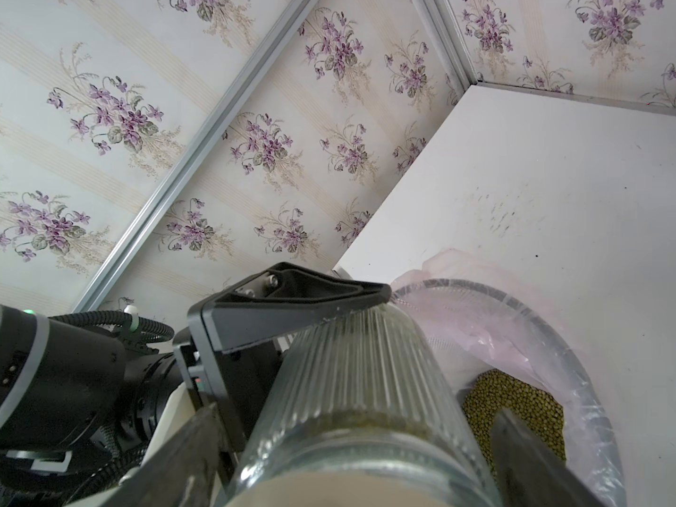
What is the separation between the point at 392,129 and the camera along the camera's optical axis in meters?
0.755

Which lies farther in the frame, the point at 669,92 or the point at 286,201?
the point at 286,201

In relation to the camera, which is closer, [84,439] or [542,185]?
[84,439]

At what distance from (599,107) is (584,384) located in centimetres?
54.4

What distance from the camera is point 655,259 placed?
0.393 metres

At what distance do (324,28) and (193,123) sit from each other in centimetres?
28.9

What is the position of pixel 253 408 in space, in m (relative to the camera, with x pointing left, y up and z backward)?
(0.039, -0.068, -0.154)

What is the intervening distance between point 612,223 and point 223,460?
556 mm

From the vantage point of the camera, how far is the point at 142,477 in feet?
0.234

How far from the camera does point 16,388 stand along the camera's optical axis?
0.466 ft

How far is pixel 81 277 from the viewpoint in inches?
23.47

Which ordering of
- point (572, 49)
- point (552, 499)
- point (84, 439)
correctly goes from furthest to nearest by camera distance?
point (572, 49)
point (84, 439)
point (552, 499)

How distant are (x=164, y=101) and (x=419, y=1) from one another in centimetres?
52.6

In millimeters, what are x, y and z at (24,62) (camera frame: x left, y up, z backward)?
(420, 240, -443)

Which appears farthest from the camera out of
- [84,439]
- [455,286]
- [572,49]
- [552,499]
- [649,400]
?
[572,49]

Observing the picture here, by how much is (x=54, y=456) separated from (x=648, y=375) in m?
0.542

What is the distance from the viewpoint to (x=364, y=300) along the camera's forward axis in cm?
14.5

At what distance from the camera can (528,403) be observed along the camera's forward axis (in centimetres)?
39.5

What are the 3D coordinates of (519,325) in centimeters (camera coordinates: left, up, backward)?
(-13.6, -5.0, -23.2)

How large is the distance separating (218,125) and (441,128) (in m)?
0.499

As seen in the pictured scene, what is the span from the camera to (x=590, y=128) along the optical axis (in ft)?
1.693

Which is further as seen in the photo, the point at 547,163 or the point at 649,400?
the point at 547,163

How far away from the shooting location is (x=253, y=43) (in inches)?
21.51
